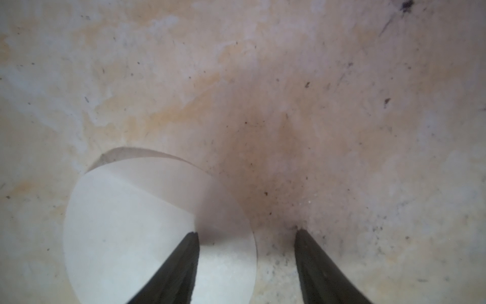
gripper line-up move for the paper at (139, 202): left by 65mm; up by 15mm
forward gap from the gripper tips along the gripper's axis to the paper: 16mm
